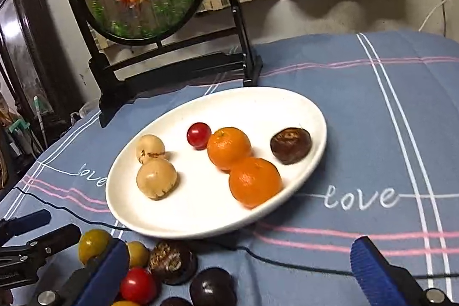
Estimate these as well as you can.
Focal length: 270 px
<question>Suppose the camera were aimed squarely at the dark brown fruit located at (x=291, y=144). Which way, left or right, should it pan to center the cherry tomato located at (x=199, y=134)?</question>
<answer>left</answer>
<question>Would a left-to-right scan of this photo reach the dark brown fruit located at (x=291, y=144) before the cherry tomato located at (x=199, y=134)?</question>
<answer>no</answer>
